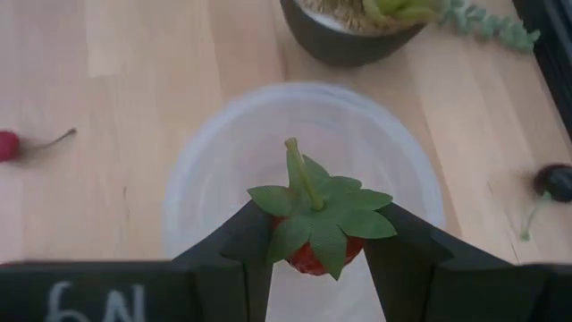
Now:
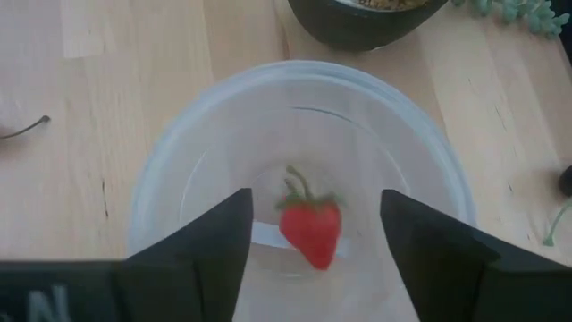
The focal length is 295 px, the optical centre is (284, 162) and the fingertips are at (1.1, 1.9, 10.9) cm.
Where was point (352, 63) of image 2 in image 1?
[346, 77]
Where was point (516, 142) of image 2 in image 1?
[495, 147]
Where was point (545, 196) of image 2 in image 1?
[521, 196]
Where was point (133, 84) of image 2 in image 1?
[150, 98]
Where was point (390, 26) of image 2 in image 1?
[377, 48]
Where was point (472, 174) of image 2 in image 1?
[455, 176]
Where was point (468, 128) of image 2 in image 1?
[452, 134]
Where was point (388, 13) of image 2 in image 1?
[374, 38]
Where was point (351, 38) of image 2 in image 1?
[344, 57]
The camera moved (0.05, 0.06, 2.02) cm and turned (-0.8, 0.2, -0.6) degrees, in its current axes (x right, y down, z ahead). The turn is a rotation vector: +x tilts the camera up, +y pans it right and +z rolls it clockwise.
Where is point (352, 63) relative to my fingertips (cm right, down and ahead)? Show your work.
Same point in image 1: (346, 77)
Lens distortion: small
Corrected for the turn = (346, 77) rotated by (0.8, -0.2, 0.6) degrees = (346, 73)
Disparity in y = 73 − 63 = 10 px
Pixels from centre = 73 − 162 = -89 px
Depth = (focal length × move down − pixels from centre × move ahead) / disparity = (295 × 0.06 − (-89) × 2.02) / 10 = (17.7 − (-179.78)) / 10 = 197.48 / 10 = 19.7 cm
Right of the camera = (x − centre x) × depth / focal length = (352 − 284) × 19.7 / 295 = 4.5 cm
Down from the camera = (y − centre y) × depth / focal length = (63 − 162) × 19.7 / 295 = -6.6 cm
From the fingertips = (right, down, depth) − fingertips = (4.5, -6.6, 19.7) − (1.1, 1.9, 10.9) = (3.4, -8.5, 8.8) cm
Would the fingertips close on that exact spot? no
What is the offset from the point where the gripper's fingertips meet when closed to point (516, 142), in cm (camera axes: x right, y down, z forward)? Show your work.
Same point in image 1: (495, 147)
Lens distortion: small
Corrected for the turn = (495, 147) rotated by (0.8, -0.2, 0.6) degrees = (494, 145)
Disparity in x = 494 − 516 = -22 px
Pixels from centre = 494 − 284 = 210 px
Depth = (focal length × move right − pixels from centre × move ahead) / disparity = (295 × 0.05 − 210 × 2.02) / (-22) = (14.75 − 424.2) / (-22) = -409.45 / (-22) = 18.6 cm
Right of the camera ≈ 14.8 cm
Down from the camera ≈ -1.2 cm
From the fingertips = (right, down, depth) − fingertips = (14.8, -1.2, 18.6) − (1.1, 1.9, 10.9) = (13.7, -3.1, 7.7) cm
Would the fingertips close on that exact spot? no
